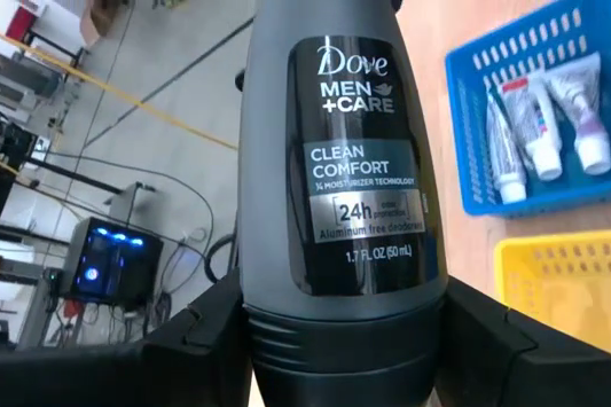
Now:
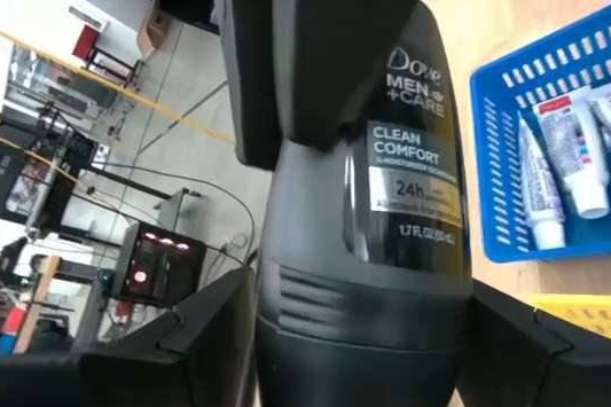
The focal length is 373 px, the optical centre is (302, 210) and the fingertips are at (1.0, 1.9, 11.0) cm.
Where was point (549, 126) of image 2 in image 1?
[512, 103]
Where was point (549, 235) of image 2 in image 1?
[514, 195]
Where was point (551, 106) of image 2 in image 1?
[512, 86]
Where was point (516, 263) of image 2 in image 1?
[488, 216]
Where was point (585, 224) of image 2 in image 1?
[542, 182]
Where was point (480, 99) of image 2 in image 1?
[454, 78]
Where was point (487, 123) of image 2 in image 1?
[461, 99]
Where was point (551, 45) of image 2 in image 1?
[513, 31]
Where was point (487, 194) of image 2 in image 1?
[464, 160]
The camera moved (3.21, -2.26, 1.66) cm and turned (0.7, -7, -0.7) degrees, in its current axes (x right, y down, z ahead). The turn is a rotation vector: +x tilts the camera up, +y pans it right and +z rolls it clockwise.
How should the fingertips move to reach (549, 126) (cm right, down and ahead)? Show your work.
Match in image 1: (512, 103)
Lens distortion: small
With the camera's turn undone = (512, 103) rotated by (-0.7, 7, 0.7) degrees = (577, 102)
Disparity in x = 577 - 549 = 28 px
Pixels from centre = 577 - 302 = 275 px
Depth = (focal length * move right - pixels from centre * move ahead) / disparity = (373 * 3.21 - 275 * 1.66) / 28 = (1197.33 - 456.5) / 28 = 740.83 / 28 = 26.5 cm
Right of the camera ~ 17.8 cm
Down from the camera ~ -6.0 cm
From the fingertips = (right, down, depth) - fingertips = (17.8, -6.0, 26.5) - (1.0, 1.9, 11.0) = (16.8, -7.9, 15.5) cm
If I closed now, would that point be between the fingertips? no
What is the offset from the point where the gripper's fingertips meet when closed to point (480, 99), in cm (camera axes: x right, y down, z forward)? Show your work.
Match in image 1: (454, 78)
Lens distortion: small
With the camera's turn undone = (454, 78) rotated by (-0.7, 7, 0.7) degrees = (511, 78)
Disparity in x = 511 - 480 = 31 px
Pixels from centre = 511 - 302 = 209 px
Depth = (focal length * move right - pixels from centre * move ahead) / disparity = (373 * 3.21 - 209 * 1.66) / 31 = (1197.33 - 346.94) / 31 = 850.39 / 31 = 27.4 cm
Right of the camera ~ 13.3 cm
Down from the camera ~ -8.3 cm
From the fingertips = (right, down, depth) - fingertips = (13.3, -8.3, 27.4) - (1.0, 1.9, 11.0) = (12.3, -10.2, 16.4) cm
If I closed now, would that point be between the fingertips? no
